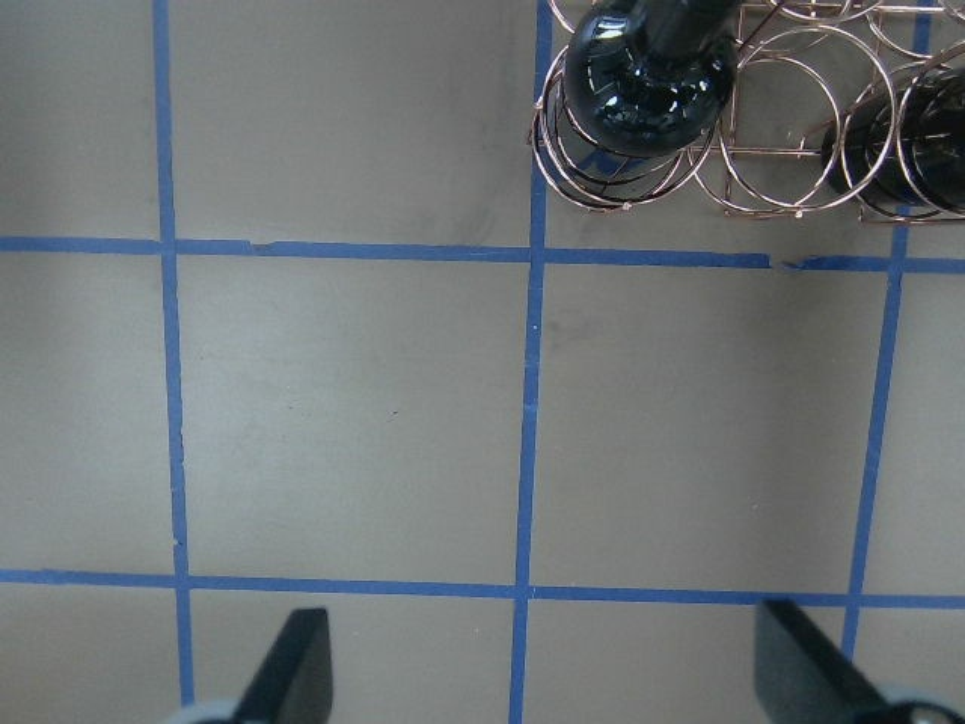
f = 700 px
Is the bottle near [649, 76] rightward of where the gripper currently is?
Yes.
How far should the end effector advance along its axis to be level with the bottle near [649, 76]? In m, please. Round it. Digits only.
0.12
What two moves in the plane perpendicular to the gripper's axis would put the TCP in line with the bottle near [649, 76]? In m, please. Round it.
0.05 right, 0.16 up
